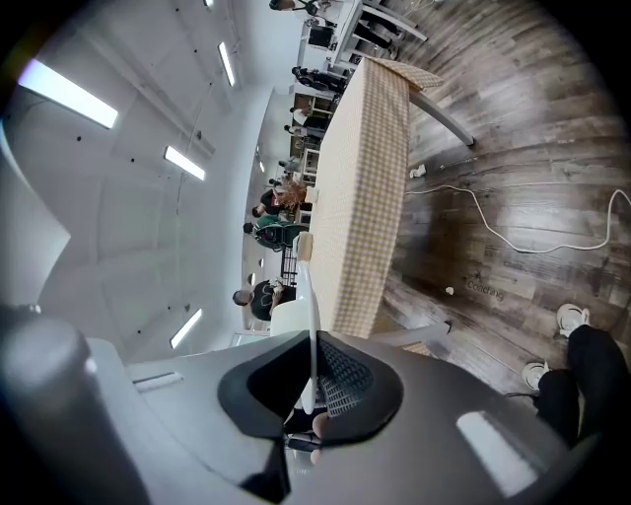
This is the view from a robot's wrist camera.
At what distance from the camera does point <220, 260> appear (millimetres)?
3679 millimetres.

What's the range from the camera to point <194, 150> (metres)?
2.451 metres.

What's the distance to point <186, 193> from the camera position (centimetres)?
274.3 centimetres.

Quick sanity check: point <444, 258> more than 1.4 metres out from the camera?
No.

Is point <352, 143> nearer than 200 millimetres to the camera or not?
No.

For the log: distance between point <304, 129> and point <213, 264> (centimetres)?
509.1 centimetres.

